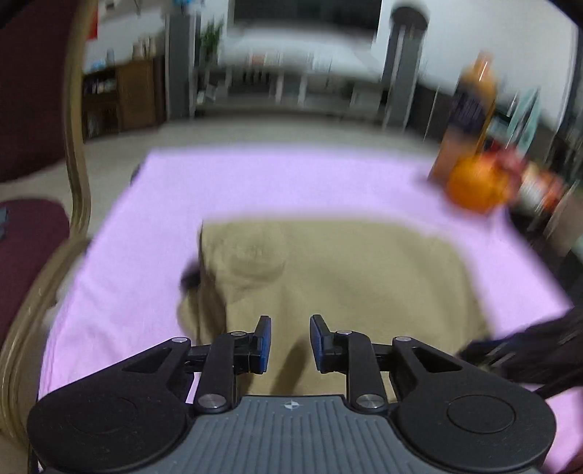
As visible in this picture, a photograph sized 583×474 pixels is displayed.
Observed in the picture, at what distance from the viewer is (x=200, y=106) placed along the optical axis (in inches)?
72.31

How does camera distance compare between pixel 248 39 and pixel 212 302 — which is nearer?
pixel 212 302

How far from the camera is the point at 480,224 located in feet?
1.277

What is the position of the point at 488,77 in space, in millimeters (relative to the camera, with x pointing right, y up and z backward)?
(358, 333, -317)

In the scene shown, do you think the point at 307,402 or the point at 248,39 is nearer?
the point at 307,402

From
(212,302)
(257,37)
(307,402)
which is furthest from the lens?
(257,37)

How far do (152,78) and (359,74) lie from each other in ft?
5.381

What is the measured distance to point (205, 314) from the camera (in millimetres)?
205

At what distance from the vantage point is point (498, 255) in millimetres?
334

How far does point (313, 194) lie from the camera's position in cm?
39.5

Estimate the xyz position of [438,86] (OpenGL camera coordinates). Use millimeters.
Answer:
(1179, 1396, -1657)

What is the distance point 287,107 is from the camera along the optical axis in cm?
207.1

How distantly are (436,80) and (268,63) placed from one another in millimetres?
1528

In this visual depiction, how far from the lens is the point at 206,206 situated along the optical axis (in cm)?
35.2

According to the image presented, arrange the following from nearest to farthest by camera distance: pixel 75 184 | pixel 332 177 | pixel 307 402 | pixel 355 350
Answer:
pixel 307 402, pixel 355 350, pixel 75 184, pixel 332 177

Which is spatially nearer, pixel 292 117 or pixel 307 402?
pixel 307 402

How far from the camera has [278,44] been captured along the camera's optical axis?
1.720 m

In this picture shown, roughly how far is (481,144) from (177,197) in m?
0.559

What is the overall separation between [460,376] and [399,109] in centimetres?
251.5

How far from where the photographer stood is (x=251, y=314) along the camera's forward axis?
0.181 meters

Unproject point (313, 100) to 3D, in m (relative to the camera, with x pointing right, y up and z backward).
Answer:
(0.157, 1.275, -1.937)

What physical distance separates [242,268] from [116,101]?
2.274 metres

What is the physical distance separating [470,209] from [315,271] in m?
0.375
